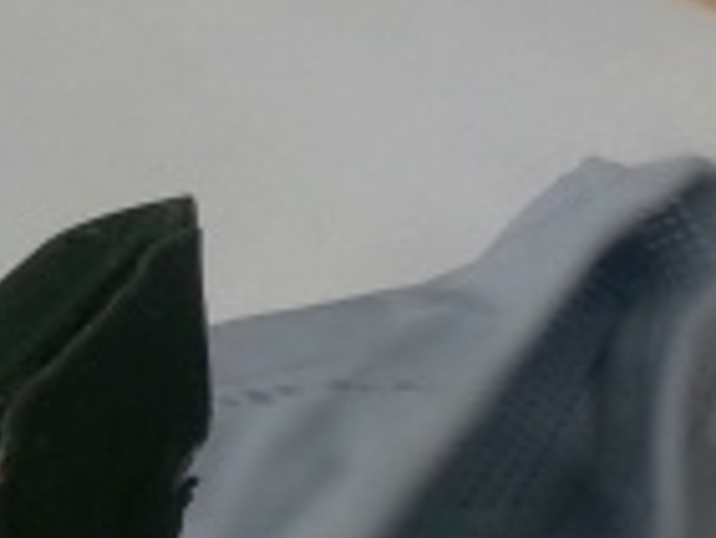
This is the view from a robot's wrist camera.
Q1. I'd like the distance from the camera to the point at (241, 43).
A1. about 35 cm

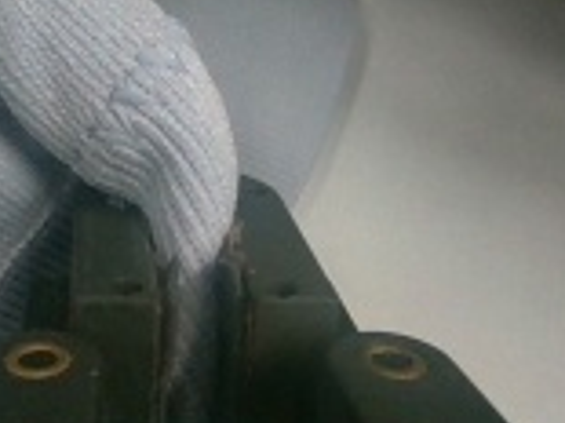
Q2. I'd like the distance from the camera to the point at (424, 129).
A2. about 19 cm

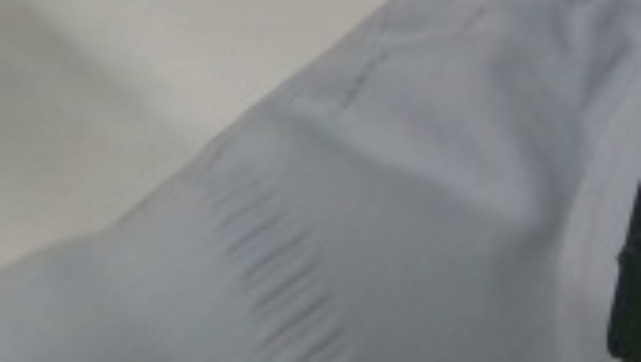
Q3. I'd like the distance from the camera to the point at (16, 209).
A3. about 26 cm

